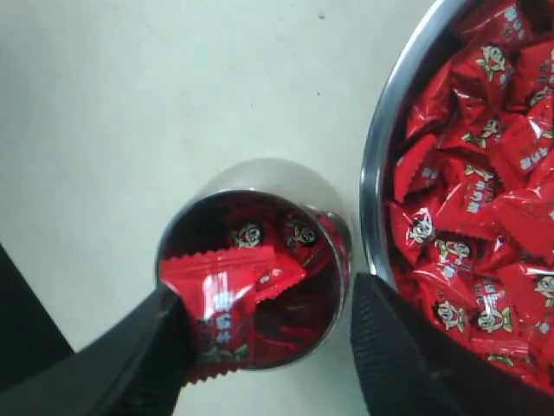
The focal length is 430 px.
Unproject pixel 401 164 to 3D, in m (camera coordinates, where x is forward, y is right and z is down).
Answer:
(0.180, 0.053, -0.011)

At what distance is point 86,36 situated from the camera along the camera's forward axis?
22.2 cm

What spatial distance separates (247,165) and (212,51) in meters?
0.059

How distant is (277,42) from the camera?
20.7 centimetres

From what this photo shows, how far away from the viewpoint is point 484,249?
0.640 ft

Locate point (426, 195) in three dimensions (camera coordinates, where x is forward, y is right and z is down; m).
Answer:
(0.196, 0.069, 0.002)

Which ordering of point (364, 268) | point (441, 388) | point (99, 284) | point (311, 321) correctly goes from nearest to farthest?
point (441, 388) → point (311, 321) → point (364, 268) → point (99, 284)

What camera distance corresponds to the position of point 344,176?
8.38 inches

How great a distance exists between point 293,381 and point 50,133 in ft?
0.625

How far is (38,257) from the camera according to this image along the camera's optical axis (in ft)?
0.823

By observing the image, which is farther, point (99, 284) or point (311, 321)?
point (99, 284)

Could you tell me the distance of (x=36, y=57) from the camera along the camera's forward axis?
0.229 metres

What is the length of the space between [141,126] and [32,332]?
0.480 ft

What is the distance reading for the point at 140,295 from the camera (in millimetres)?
244

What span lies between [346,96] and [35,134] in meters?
0.170

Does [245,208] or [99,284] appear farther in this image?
[99,284]

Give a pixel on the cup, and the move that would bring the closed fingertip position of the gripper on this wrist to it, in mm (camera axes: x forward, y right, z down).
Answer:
(260,178), offset (44, -5, -37)

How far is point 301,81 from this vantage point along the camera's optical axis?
20.8 centimetres
